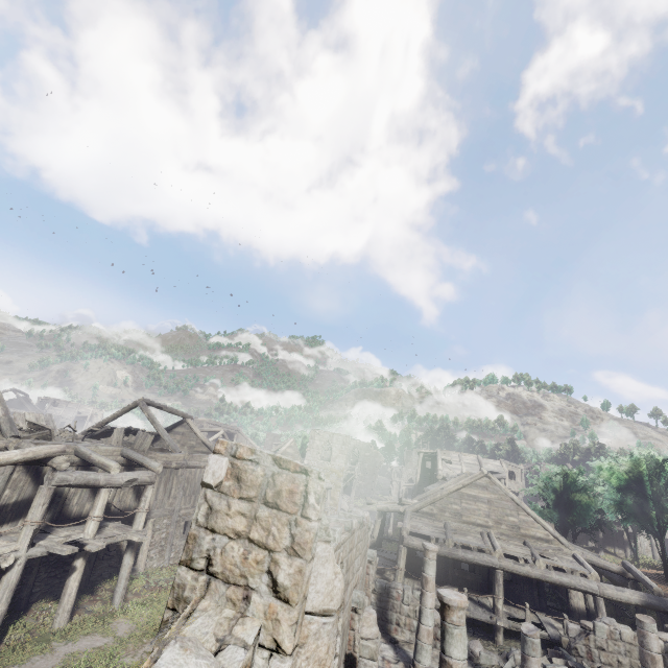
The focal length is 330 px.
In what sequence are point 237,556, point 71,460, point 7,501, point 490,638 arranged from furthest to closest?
point 490,638 > point 71,460 > point 7,501 > point 237,556

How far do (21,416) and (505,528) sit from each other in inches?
1011

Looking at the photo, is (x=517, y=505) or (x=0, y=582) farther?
(x=517, y=505)

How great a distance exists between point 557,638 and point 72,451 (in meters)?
22.2

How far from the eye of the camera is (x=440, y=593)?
22.3ft

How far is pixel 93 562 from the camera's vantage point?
1470 cm

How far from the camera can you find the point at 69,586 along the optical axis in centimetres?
1173

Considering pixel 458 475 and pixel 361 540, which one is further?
pixel 458 475

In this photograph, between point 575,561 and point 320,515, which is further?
point 575,561

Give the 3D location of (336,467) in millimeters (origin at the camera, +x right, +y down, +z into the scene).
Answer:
(383, 19511, 48969)

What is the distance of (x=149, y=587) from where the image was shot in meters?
15.6

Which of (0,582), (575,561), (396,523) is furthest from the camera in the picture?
(396,523)

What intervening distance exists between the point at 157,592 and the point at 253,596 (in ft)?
54.8

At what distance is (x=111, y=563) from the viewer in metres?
15.5

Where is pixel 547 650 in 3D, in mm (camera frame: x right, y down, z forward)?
(8478, 12582, 13266)

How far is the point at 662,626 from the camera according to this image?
46.4 feet

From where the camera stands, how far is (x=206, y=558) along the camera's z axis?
10.8ft

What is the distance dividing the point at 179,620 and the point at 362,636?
973 centimetres

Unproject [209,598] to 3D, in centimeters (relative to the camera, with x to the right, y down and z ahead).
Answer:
(-118, 251, 316)

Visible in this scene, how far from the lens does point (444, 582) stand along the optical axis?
58.9 ft

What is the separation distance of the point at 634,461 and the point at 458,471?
1536cm

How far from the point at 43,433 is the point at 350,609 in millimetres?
14227

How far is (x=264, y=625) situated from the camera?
9.87 ft
